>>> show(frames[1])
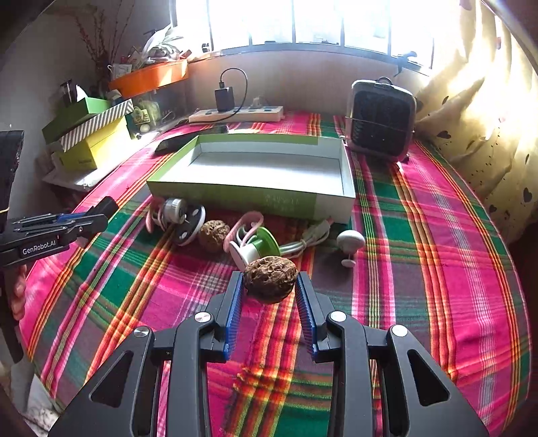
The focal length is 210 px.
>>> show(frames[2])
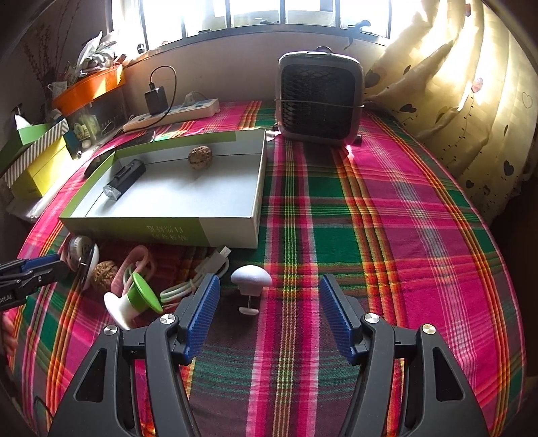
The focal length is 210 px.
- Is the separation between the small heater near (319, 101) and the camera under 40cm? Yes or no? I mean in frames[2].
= yes
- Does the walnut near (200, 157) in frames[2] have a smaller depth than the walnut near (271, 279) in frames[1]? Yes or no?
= no
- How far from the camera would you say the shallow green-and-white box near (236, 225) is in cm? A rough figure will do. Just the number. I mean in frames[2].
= 14
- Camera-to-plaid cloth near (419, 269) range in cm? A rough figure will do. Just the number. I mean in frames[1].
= 16
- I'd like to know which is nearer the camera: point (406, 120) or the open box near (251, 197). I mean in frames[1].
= open box near (251, 197)
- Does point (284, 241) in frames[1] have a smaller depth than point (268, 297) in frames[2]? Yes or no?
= no
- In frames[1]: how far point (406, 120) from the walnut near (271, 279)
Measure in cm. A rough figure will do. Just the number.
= 31
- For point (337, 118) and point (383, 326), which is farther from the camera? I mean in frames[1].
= point (337, 118)
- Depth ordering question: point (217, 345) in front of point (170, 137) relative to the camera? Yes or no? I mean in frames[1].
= yes
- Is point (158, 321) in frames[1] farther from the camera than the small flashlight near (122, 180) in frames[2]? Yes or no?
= no
